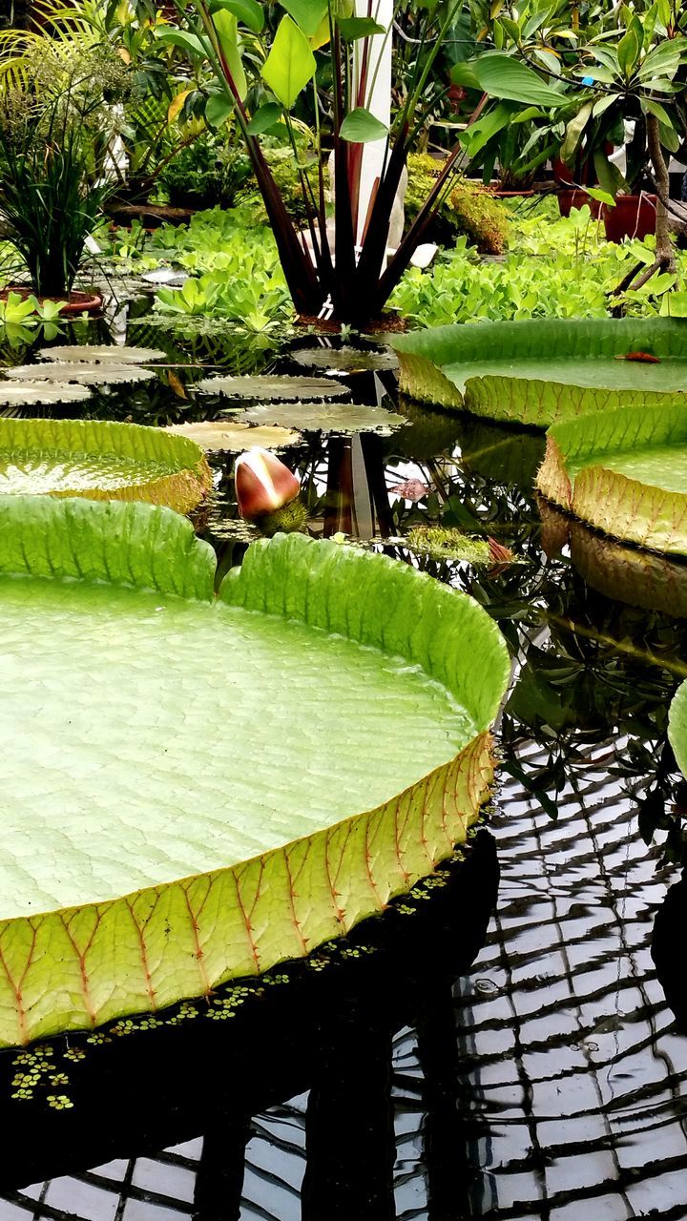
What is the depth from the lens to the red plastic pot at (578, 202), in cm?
891.4
